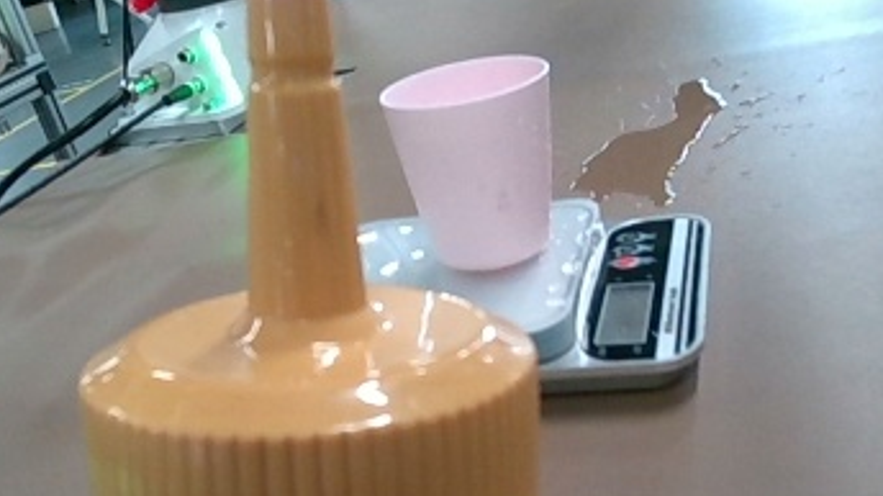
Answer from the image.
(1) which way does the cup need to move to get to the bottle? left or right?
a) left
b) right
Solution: a)
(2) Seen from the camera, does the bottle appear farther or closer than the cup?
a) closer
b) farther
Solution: a)
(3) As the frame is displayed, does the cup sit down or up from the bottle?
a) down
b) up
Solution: b)
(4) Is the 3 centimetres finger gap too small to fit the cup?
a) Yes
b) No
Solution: a)
